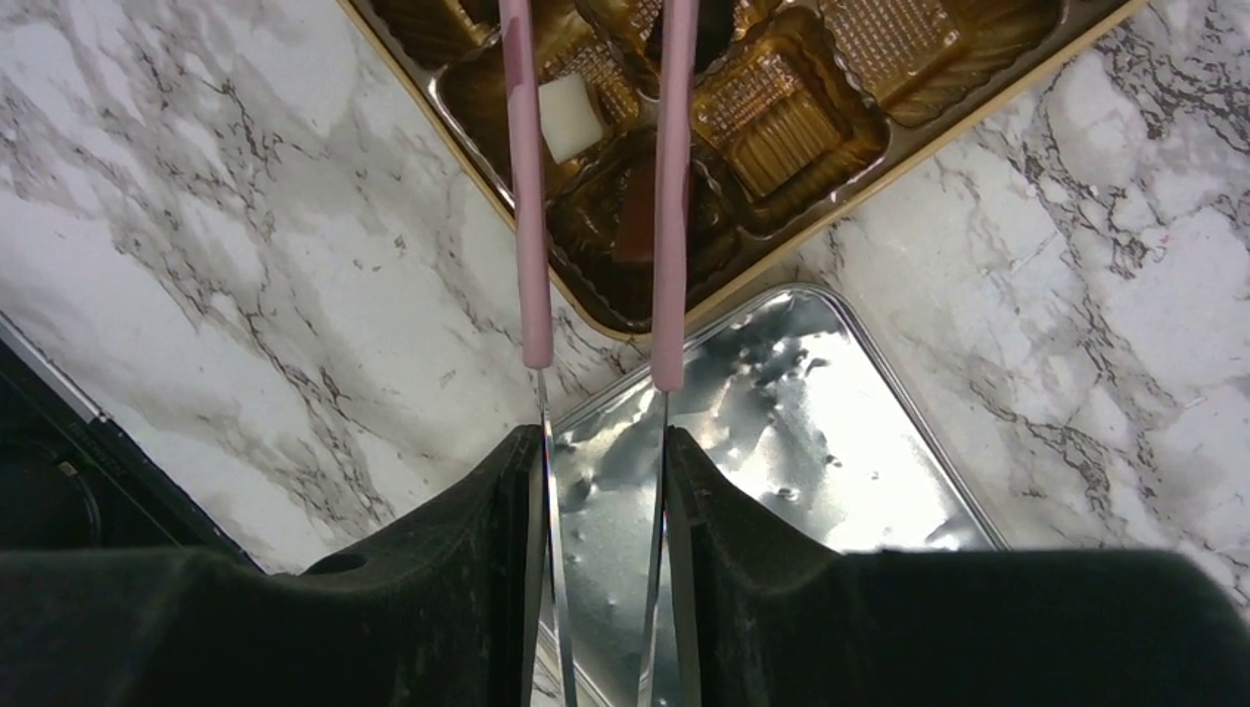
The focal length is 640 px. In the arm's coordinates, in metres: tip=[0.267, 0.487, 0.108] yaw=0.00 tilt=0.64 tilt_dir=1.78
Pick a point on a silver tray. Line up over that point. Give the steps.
Silver tray: pixel (796, 411)
Spot straight below the gripper: (654, 350)
Gap right in the image: about 0.051 m
Gap up in the image: about -0.022 m
Image right, in the arm's axes = (cos(yaw), sin(yaw)) = (cos(0.00), sin(0.00)) = (1.000, 0.000)
Image up, in the arm's axes = (-sin(yaw), cos(yaw)) = (0.000, 1.000)
Move = gap right * image right + gap up * image up = 0.051 * (1.000, 0.000) + (-0.022) * (0.000, 1.000) = (0.051, -0.022) m
New position = tip + move = (0.267, 0.487) + (0.051, -0.022) = (0.318, 0.465) m
Distance to move = sqrt(0.051^2 + (-0.022)^2) = 0.056 m
Lined up before moving (within 0.02 m)? 0.056 >= 0.02, so no
